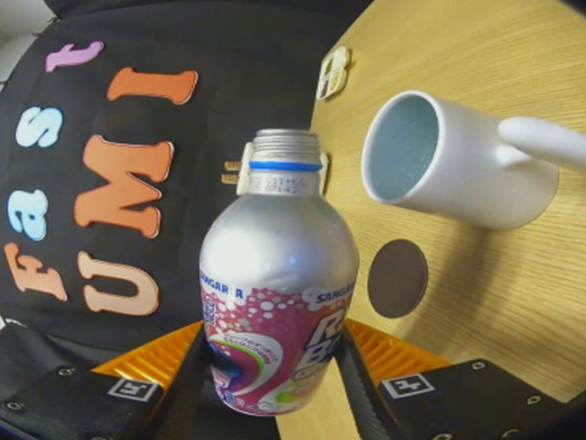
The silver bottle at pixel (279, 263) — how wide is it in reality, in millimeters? Roughly 59 millimeters
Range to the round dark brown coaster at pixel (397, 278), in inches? Roughly 10.3 inches
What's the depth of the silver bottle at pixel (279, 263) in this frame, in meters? Roughly 0.094 meters
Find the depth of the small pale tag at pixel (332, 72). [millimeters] Roughly 465 millimeters
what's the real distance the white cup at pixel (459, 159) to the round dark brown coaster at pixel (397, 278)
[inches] Roughly 7.5 inches
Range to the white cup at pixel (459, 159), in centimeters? Roughly 10.6 centimeters
